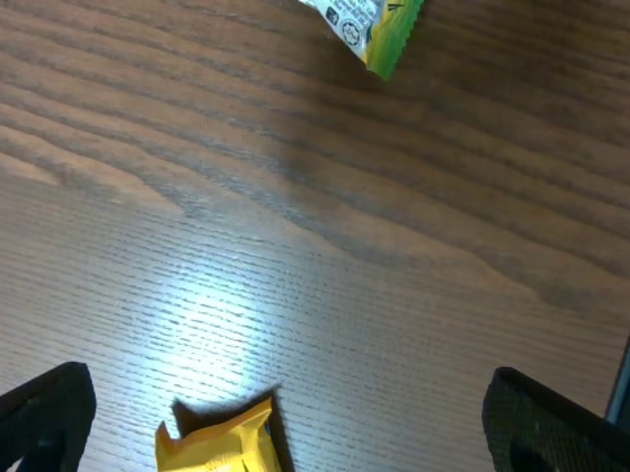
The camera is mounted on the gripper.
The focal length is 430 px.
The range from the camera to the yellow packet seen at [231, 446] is 187 mm.
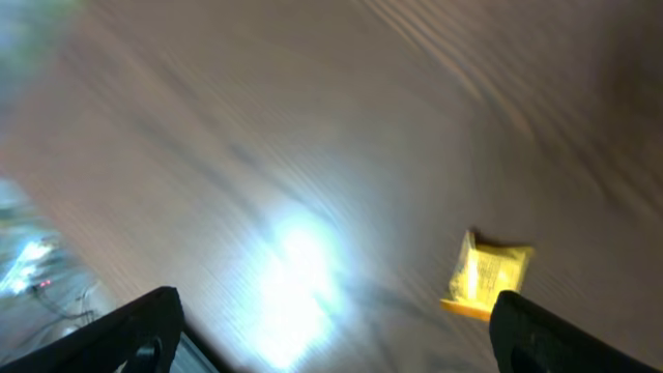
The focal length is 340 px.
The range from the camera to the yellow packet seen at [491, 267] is 285 mm.
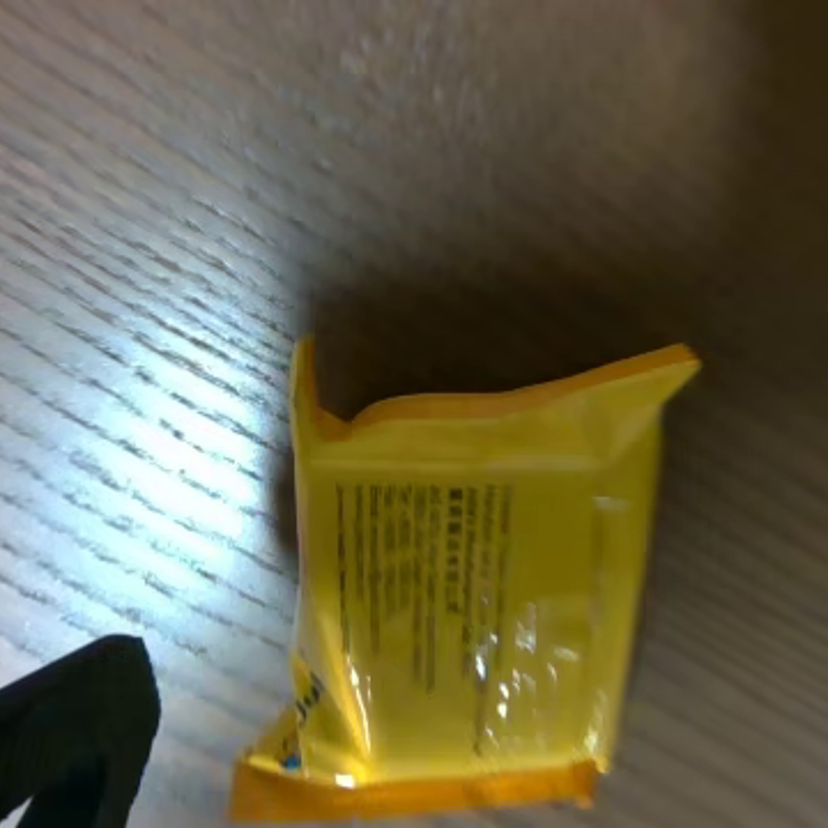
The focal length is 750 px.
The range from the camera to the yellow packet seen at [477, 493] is 95 mm.
